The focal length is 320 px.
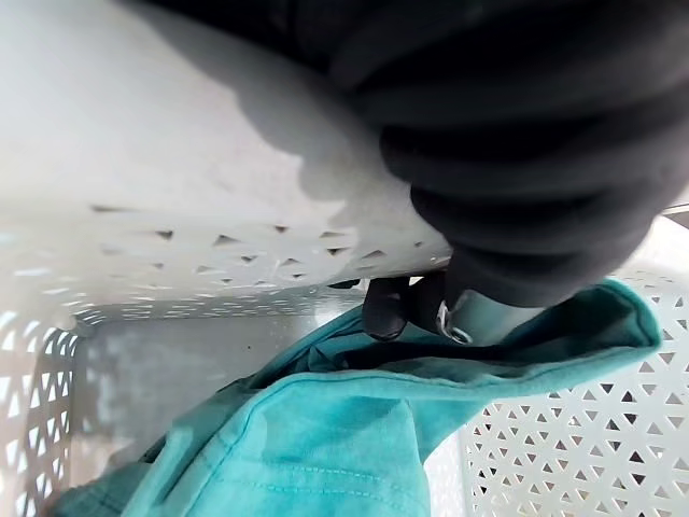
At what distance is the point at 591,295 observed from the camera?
0.11m

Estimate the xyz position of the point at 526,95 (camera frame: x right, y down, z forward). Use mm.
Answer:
(26, -26, 48)

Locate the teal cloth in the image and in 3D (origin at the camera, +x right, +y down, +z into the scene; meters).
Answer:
(323, 431), at (-0.012, 0.066, 0.132)

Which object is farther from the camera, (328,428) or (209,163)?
(328,428)

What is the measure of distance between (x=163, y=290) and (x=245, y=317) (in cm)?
10.1

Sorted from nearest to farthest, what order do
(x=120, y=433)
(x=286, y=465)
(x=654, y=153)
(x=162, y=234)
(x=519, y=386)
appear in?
(x=654, y=153), (x=162, y=234), (x=519, y=386), (x=286, y=465), (x=120, y=433)

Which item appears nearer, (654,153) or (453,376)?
(654,153)

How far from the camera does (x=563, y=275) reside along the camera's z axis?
7.4 centimetres

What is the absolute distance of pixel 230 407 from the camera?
12.6 centimetres

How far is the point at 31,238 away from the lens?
7.7 cm

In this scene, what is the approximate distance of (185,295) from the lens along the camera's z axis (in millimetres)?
147

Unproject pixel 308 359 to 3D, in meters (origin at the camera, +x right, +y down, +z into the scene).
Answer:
(-0.020, 0.041, 0.147)

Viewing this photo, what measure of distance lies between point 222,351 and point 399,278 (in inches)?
6.00

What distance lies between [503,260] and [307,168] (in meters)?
0.05

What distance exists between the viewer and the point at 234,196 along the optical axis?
2.78 inches

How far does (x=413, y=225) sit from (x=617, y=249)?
0.152 feet

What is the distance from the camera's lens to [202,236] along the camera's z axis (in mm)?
86

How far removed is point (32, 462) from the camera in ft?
0.45
